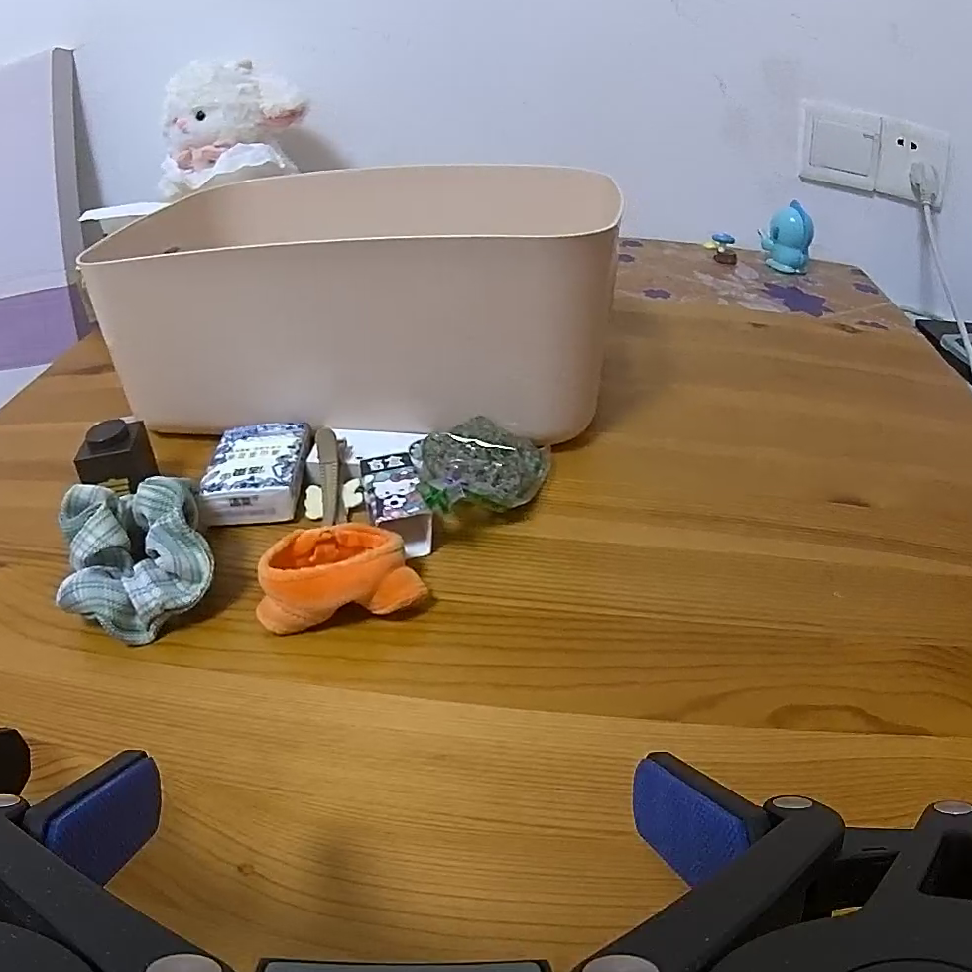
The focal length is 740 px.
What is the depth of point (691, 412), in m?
0.41
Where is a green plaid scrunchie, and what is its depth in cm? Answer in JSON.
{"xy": [133, 556], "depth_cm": 31.3}
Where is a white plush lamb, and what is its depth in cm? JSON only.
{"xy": [223, 129], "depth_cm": 59.1}
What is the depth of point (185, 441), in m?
0.42
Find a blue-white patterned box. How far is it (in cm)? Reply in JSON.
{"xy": [257, 471], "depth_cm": 34.5}
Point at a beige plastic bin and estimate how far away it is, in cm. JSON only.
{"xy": [364, 317], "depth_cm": 33.4}
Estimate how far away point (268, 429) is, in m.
0.38
